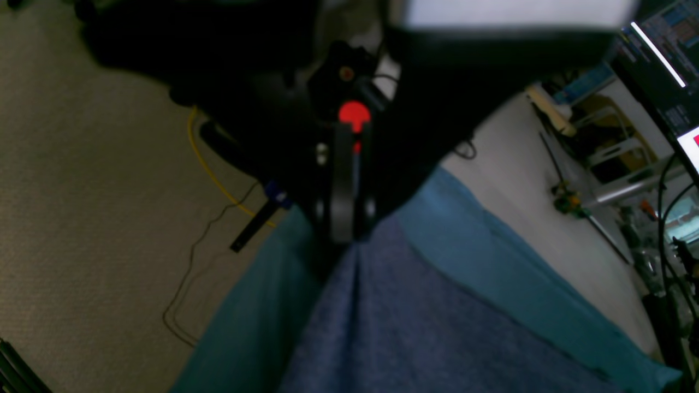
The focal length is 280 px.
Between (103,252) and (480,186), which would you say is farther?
(103,252)

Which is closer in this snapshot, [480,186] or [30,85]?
[480,186]

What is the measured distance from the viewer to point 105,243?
2.423 feet

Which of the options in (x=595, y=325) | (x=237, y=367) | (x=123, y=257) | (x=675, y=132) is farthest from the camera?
(x=123, y=257)

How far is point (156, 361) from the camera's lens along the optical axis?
2.265 feet

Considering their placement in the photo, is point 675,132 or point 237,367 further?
point 675,132

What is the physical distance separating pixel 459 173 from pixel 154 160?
3.059ft

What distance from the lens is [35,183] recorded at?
2.312 feet

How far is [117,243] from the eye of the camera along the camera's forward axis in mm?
754

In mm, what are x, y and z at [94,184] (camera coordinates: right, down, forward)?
(-678, -31, 786)

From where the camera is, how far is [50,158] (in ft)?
2.464

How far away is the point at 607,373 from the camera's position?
321 mm

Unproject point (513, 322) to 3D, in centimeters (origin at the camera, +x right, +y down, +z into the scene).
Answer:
(14.6, 11.2, 25.9)

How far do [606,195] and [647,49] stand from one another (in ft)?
1.126

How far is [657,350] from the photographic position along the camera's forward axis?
1.592 ft

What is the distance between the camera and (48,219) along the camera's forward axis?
68.9 cm

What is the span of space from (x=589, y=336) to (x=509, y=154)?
0.317 metres

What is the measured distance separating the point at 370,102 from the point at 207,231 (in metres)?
0.852

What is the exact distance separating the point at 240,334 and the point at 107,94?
1136mm

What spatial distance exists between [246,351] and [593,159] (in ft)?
3.981

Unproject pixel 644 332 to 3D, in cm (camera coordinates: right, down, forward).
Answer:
(51.4, 23.6, 49.0)

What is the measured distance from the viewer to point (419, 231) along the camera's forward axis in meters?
0.246

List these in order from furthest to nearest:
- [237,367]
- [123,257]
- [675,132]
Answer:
1. [123,257]
2. [675,132]
3. [237,367]
